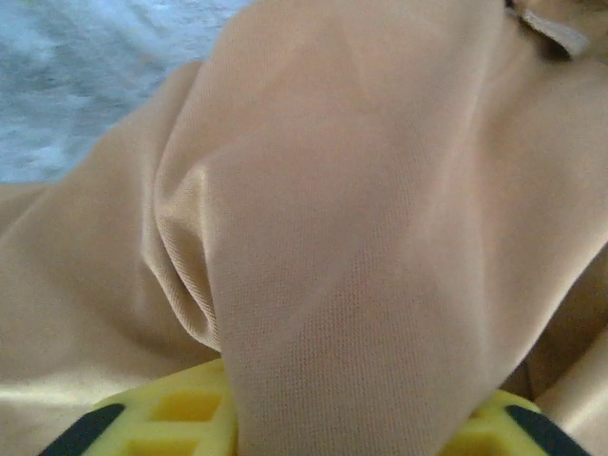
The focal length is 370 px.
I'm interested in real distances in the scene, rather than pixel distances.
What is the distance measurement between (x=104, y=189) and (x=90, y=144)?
1.7cm

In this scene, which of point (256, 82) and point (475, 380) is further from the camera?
point (256, 82)

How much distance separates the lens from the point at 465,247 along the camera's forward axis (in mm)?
81

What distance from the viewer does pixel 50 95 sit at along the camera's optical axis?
11.8 centimetres

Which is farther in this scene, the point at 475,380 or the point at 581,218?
the point at 581,218

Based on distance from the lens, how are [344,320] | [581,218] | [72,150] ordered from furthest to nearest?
1. [72,150]
2. [581,218]
3. [344,320]

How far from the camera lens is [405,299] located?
0.211 feet

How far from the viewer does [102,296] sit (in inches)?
4.36

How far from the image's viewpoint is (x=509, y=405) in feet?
0.207

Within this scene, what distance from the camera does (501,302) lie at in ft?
0.289

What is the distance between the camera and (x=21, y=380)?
103 mm

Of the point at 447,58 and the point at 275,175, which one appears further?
the point at 447,58

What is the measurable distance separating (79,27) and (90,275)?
0.081 m

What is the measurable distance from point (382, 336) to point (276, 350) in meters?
0.017

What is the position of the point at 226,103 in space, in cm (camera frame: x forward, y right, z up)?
(9.6, -2.1, 3.2)

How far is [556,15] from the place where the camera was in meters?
0.132

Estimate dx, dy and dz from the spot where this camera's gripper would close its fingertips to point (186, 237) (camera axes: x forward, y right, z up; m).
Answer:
(0.000, -0.032, 0.033)

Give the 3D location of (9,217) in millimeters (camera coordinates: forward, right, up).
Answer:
(113, -92, 4)

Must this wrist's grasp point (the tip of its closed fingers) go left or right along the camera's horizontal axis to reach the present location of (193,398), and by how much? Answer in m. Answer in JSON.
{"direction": "left", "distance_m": 0.023}

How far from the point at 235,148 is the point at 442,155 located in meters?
0.047

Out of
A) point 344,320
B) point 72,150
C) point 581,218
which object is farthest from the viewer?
point 72,150

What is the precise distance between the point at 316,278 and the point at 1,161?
11.4cm

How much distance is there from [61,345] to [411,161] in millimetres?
108

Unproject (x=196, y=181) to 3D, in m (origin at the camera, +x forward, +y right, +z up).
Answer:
(0.086, -0.026, 0.011)

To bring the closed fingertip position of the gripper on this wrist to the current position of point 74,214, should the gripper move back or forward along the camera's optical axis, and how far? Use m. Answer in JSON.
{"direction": "forward", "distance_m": 0.020}

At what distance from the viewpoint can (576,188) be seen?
9.8 cm

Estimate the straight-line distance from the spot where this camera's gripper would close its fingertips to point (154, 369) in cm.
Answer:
4.7
